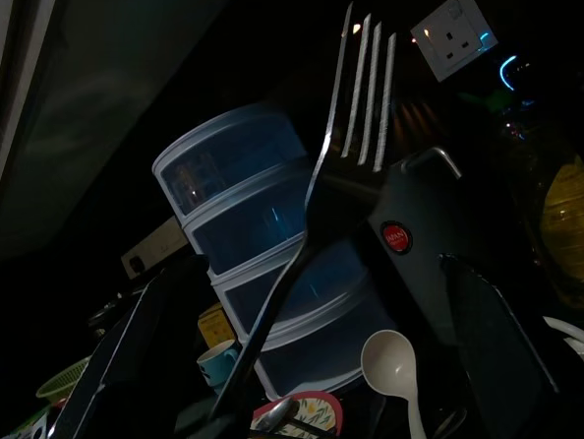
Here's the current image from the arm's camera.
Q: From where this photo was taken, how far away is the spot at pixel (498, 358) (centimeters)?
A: 7.9 centimeters
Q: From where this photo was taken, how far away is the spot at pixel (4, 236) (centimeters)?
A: 115.1 centimeters
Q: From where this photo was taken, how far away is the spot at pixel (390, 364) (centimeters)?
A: 47.0 centimeters
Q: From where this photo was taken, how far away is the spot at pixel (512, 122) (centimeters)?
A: 42.0 centimeters
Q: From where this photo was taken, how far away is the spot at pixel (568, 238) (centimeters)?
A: 42.9 centimeters
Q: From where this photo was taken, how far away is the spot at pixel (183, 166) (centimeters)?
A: 56.2 centimeters
